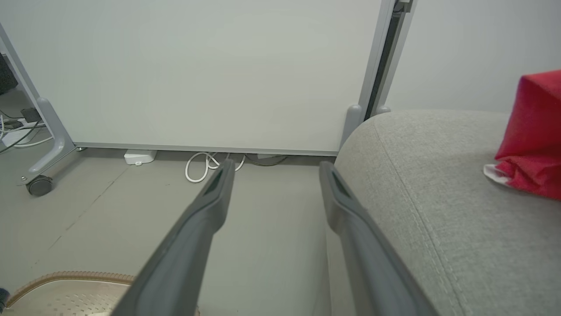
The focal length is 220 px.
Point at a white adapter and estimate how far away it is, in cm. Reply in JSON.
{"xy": [140, 156], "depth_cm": 76.1}
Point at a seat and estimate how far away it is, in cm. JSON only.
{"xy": [438, 197], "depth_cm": 18.8}
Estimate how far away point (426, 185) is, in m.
0.202
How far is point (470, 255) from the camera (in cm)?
14.3
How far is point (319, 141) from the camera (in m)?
0.690
